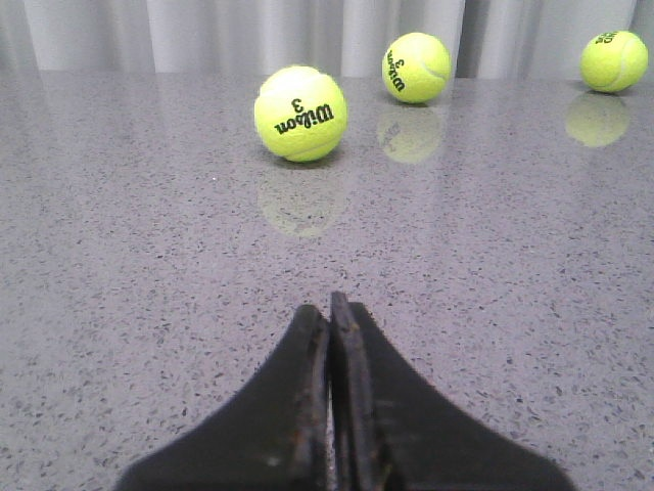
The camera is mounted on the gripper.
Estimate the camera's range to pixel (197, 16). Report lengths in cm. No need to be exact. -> 61cm
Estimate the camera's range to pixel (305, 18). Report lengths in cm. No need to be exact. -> 63cm
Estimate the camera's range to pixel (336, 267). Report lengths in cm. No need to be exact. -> 26cm
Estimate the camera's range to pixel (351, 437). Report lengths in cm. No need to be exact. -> 9cm
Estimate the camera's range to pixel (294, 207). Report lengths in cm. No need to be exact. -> 31cm
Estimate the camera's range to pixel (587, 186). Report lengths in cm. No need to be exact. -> 35cm
